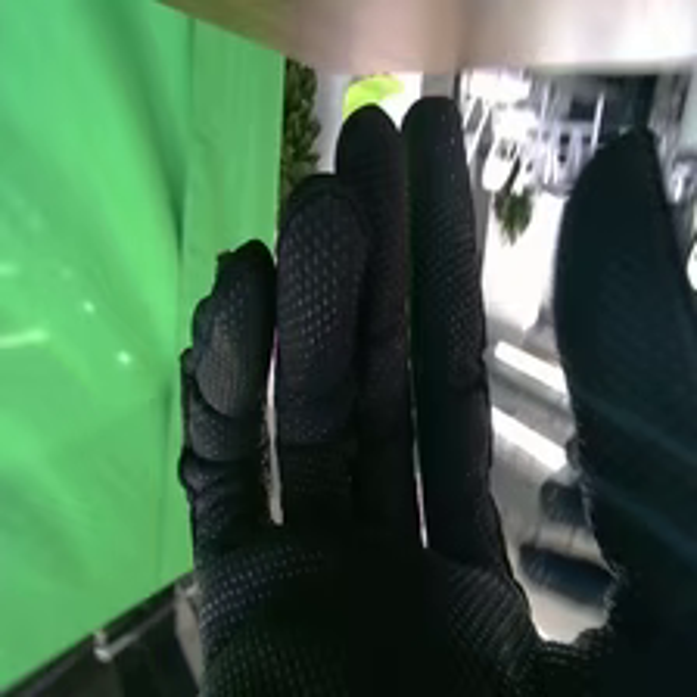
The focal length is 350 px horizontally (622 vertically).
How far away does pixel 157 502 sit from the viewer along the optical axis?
4.112 ft

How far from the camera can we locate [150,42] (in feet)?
3.288

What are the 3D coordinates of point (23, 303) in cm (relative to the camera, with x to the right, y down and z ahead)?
(-84.2, -6.2, 89.3)

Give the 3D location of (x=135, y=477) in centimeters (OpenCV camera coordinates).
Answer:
(-73.3, 25.0, 118.2)

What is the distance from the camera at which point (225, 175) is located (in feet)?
4.102

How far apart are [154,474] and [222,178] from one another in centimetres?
63.4

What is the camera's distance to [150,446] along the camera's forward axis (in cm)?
120.7

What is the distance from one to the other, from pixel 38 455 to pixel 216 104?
0.785 m

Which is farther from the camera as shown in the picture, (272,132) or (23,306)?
(272,132)

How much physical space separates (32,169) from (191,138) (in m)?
0.407

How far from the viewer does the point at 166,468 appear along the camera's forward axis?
1258 millimetres

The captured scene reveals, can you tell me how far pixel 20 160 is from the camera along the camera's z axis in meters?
0.846

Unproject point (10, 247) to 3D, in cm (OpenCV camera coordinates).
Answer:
(-84.1, -13.7, 86.1)

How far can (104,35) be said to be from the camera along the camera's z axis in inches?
36.19

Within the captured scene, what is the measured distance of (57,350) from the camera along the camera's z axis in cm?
96.5

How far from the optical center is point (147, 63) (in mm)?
1007

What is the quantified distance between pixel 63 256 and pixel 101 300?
11.1 centimetres

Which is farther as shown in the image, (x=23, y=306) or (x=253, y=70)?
(x=253, y=70)

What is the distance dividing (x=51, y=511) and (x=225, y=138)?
83.4 centimetres

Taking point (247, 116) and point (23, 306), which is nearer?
point (23, 306)

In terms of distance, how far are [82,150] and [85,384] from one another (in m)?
0.377
